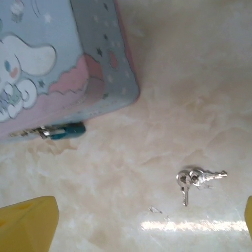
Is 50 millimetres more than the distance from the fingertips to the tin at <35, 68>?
Nope
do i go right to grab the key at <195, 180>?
Yep
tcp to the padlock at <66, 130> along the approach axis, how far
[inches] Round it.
4 inches
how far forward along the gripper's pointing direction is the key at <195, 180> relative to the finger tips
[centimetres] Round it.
7 centimetres
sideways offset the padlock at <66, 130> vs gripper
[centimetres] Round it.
Left 8 centimetres
